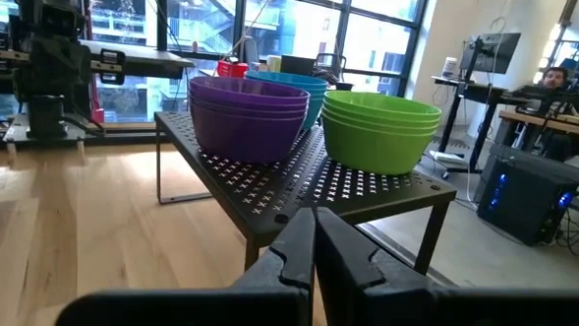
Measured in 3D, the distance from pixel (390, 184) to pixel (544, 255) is 2.5 m.
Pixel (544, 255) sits 2.1 m from the camera.
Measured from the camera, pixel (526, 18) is 4.0 m away.
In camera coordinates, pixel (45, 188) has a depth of 0.5 m.
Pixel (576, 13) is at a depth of 3.8 m.
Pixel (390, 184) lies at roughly 0.3 m from the camera.
